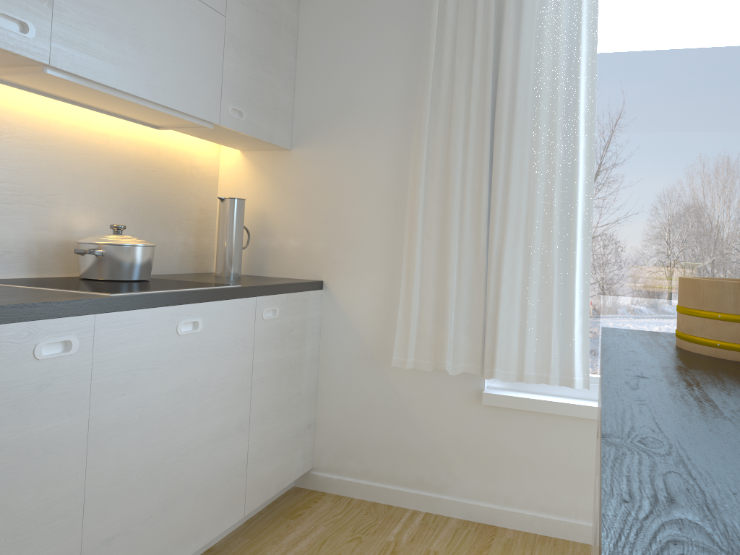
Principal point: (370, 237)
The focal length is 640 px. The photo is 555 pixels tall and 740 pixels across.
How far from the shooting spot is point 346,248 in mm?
2896

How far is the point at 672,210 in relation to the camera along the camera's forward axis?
2.53 meters

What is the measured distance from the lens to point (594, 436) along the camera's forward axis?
8.24 ft

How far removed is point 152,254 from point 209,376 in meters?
0.50

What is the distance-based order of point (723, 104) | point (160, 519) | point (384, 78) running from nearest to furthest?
point (160, 519)
point (723, 104)
point (384, 78)

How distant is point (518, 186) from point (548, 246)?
27cm

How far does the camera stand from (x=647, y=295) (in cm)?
255

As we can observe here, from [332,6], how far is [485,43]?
2.53 ft

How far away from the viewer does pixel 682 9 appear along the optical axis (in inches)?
100.0

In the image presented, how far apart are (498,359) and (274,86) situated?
4.96ft

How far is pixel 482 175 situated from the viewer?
261 cm

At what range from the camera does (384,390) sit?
2.81 metres

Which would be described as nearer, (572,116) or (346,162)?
(572,116)

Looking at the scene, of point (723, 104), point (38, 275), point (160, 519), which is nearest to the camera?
point (160, 519)

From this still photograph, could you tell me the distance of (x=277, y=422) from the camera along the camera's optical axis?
2.56 meters

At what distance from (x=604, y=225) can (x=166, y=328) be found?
5.74ft

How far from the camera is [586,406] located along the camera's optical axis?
248 centimetres

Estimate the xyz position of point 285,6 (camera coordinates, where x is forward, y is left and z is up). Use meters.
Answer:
(2.89, 0.38, 1.04)

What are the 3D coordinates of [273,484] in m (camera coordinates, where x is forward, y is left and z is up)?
(2.56, 0.39, -0.99)

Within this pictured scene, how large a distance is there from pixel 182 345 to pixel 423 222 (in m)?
1.17

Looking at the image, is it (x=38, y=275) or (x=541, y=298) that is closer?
(x=38, y=275)

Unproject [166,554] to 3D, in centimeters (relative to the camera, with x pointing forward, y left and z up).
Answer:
(193, 61, -96)

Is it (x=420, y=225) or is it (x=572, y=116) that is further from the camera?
(x=420, y=225)
